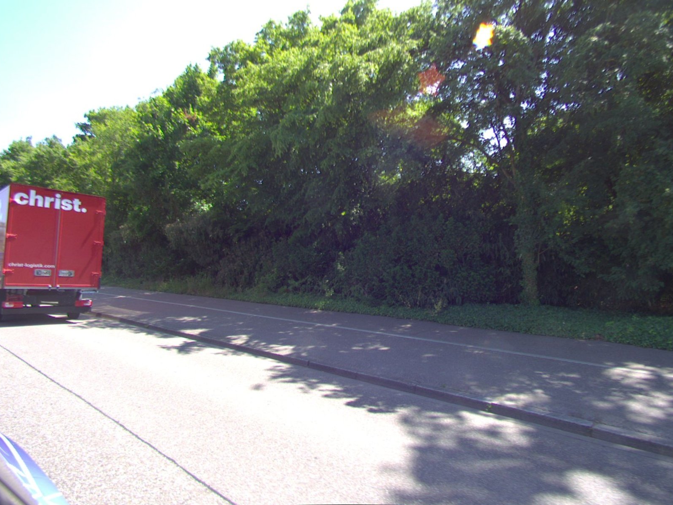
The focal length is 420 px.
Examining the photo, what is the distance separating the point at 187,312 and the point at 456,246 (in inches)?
356

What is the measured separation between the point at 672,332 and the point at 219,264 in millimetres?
17843

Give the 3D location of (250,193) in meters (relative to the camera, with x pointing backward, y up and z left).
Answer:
(-18.43, 2.48, 3.73)

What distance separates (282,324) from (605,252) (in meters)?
8.34

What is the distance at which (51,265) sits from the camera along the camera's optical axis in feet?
33.9

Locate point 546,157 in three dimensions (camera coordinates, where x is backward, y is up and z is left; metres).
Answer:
(-11.65, 2.61, -5.93)

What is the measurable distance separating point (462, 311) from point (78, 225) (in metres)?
9.91

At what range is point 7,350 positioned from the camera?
7.89 meters

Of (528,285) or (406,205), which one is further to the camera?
(406,205)

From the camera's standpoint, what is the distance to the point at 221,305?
1604 cm

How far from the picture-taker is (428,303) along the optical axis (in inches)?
420

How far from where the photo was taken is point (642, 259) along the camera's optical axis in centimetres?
864

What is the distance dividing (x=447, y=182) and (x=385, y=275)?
3.06 m

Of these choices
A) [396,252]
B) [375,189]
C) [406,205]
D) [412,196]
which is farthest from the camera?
[375,189]

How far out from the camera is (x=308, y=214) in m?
15.2

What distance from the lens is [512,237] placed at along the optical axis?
1192 centimetres

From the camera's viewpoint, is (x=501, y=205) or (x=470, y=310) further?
(x=501, y=205)

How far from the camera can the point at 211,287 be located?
1872 cm

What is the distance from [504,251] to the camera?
10.8 m

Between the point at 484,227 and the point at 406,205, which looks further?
the point at 406,205

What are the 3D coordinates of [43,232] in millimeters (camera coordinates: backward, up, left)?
(-10228, 475, 6963)

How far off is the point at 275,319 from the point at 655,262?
9.21 m

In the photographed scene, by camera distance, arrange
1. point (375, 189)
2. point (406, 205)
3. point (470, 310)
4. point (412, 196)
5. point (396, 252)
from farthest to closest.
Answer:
point (375, 189) → point (406, 205) → point (412, 196) → point (396, 252) → point (470, 310)
